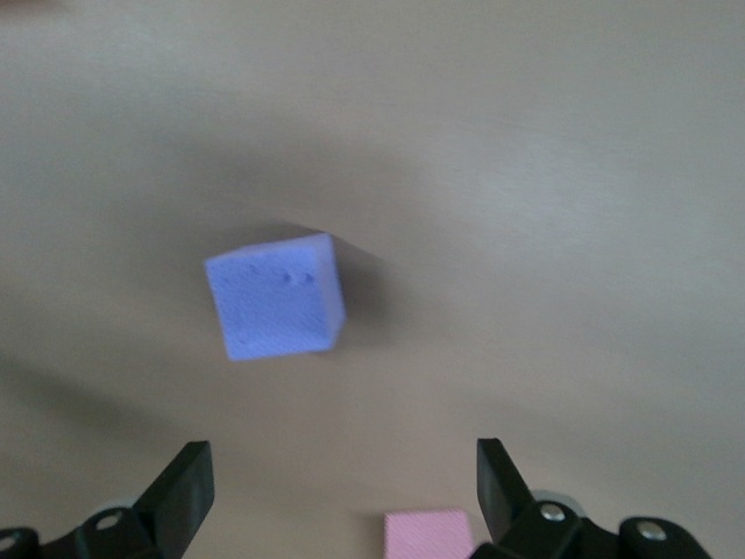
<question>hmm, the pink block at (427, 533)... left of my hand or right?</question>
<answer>Looks like right.</answer>
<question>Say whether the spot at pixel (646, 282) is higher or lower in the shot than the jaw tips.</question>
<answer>The spot at pixel (646, 282) is higher in the shot.</answer>
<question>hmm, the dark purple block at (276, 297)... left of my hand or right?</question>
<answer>Looks like left.</answer>
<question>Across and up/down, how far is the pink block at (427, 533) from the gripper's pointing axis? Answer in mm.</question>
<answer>You'd move 49 millimeters right and 136 millimeters down.</answer>
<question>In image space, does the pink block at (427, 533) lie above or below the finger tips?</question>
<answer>In the image, the pink block at (427, 533) is below the finger tips.</answer>
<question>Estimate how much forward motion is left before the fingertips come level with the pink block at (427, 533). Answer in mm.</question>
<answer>Something like 138 millimeters.</answer>
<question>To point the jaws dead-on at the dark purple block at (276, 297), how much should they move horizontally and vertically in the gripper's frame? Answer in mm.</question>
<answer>Shift 41 millimeters left and 42 millimeters up.</answer>
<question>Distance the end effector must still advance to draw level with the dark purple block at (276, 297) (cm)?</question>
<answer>About 8.2 centimeters along the axis.</answer>
